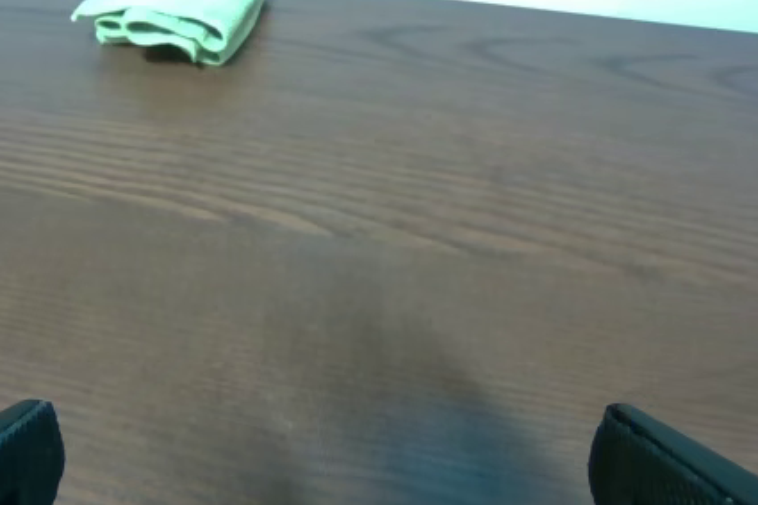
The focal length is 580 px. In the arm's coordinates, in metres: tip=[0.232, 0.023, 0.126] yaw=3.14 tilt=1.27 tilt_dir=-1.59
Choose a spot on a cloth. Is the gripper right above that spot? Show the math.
Cloth: at (181, 4)
Where the gripper would land: below the picture
Gap right in the picture ≈ -0.103 m
Gap up in the picture ≈ 0.390 m
Picture right, in the arm's axes = (cos(yaw), sin(yaw)) = (cos(3.14), sin(3.14)) = (-1.000, 0.002)
Picture up, in the arm's axes = (-sin(yaw), cos(yaw)) = (-0.002, -1.000)
Move = gap right × picture right + gap up × picture up = -0.103 × (-1.000, 0.002) + 0.390 × (-0.002, -1.000) = (0.102, -0.390) m
New position = tip + move = (0.232, 0.023) + (0.102, -0.390) = (0.334, -0.367) m
Distance to move = √(0.102² + (-0.390)²) = 0.403 m
Lined up (within 0.02 m)? 0.403 ≥ 0.02, so no
